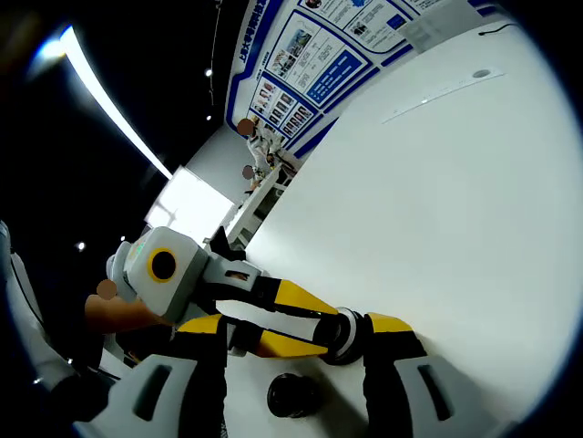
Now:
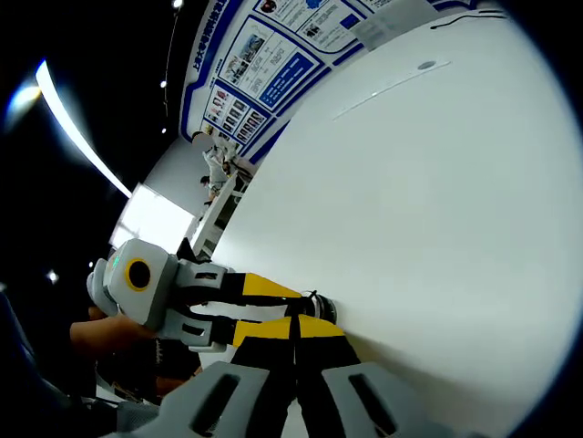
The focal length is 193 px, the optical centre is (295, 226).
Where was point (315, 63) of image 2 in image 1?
[363, 62]
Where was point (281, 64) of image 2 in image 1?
[328, 61]
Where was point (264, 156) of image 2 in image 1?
[310, 152]
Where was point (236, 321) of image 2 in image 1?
[263, 330]
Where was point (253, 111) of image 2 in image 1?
[300, 106]
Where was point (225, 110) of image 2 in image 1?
[272, 103]
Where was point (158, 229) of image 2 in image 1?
[196, 212]
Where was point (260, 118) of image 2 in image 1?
[308, 113]
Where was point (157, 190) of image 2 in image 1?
[198, 174]
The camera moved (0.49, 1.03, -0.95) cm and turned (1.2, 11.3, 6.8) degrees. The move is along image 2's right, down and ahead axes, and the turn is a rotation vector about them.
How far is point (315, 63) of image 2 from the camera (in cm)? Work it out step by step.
Match in image 1: (363, 62)
Lens distortion: too large to triangulate
Depth by eye ≈ 152.1 cm
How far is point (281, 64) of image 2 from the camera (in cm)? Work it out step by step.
Match in image 1: (328, 61)
Lens distortion: too large to triangulate
Depth by eye ≈ 162.8 cm
